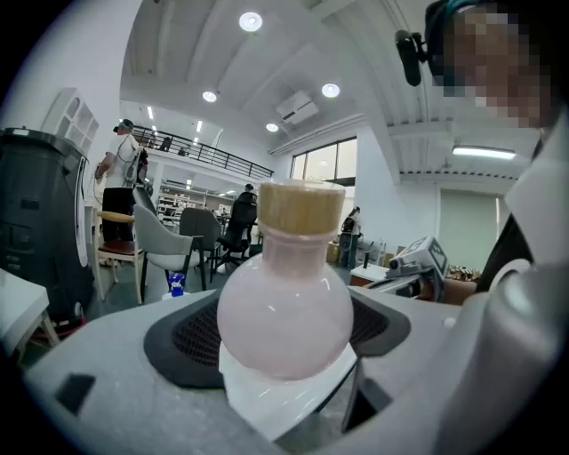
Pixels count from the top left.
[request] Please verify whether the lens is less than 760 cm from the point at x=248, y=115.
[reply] yes
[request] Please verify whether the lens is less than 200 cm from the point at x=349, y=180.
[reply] no
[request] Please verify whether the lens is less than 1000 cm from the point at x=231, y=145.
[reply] yes
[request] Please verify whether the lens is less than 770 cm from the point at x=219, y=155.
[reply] yes
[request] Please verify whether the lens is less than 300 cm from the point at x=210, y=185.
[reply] no
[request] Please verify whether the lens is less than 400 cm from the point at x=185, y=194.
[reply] no
